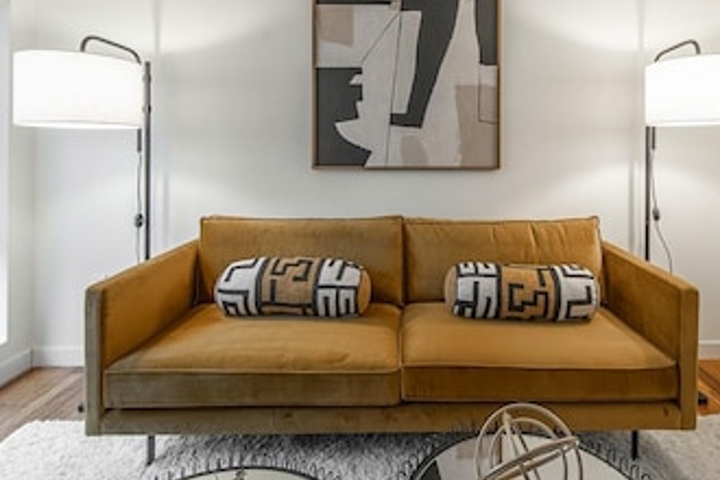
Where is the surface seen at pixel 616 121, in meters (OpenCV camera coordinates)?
(1.38, -0.64, 2.28)

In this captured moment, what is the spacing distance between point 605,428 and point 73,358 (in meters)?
2.58

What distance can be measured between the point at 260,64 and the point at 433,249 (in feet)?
4.29

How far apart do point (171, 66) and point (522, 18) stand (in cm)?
186

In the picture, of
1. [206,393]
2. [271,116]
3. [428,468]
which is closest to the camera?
[428,468]

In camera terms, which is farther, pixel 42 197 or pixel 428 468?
pixel 42 197

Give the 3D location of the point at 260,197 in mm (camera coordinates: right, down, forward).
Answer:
(-493, -258, 2560)

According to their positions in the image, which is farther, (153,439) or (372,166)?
(372,166)

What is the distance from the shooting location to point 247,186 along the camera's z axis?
8.39 feet

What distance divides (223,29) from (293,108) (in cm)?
54

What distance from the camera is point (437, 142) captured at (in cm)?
237

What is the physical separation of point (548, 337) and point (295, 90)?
168 cm

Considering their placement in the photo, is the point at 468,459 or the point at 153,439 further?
the point at 153,439

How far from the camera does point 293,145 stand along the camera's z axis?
8.16ft

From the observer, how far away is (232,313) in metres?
2.10

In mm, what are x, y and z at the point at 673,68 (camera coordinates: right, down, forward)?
(1332, -724, 1732)

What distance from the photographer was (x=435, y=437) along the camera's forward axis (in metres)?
1.98

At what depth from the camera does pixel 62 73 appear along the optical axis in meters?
1.96

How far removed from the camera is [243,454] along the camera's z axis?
2.00 metres

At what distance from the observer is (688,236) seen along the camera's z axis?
237 cm

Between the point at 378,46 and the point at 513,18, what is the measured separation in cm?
74

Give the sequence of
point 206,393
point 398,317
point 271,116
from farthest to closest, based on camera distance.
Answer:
point 271,116
point 398,317
point 206,393

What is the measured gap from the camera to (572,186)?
2.38 m
